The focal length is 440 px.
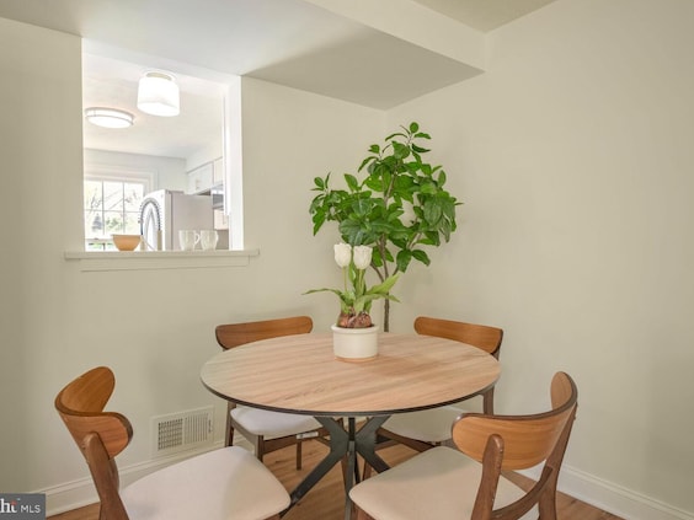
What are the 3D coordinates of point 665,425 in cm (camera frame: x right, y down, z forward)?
(134, 70, 182)

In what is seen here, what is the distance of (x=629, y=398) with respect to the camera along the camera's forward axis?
193cm

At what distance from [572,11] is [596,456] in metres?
2.15

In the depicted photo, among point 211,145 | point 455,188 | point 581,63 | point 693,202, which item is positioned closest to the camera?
point 693,202

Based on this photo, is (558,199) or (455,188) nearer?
(558,199)

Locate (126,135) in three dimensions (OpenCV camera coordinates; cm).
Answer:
(-243, -137, 484)

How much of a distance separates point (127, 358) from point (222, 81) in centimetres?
166

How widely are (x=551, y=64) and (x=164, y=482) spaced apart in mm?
2460

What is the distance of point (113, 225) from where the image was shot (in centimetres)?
547

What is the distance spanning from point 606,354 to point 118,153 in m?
5.72

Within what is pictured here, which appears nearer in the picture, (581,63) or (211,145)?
(581,63)

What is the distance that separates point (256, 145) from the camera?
2633 millimetres

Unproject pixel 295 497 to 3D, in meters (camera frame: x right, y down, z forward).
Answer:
(-0.17, 0.81, 1.48)

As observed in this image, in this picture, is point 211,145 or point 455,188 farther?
point 211,145

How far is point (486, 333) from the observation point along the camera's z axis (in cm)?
202

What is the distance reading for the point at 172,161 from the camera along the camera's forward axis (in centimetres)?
596

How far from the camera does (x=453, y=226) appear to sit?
92.0 inches

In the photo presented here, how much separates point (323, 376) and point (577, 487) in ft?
5.16

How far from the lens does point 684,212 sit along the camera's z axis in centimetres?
175

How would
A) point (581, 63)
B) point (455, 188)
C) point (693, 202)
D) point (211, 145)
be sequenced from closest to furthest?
1. point (693, 202)
2. point (581, 63)
3. point (455, 188)
4. point (211, 145)

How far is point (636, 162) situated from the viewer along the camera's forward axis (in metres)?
1.89

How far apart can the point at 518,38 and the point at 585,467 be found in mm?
2233

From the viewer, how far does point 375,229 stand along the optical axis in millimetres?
2125
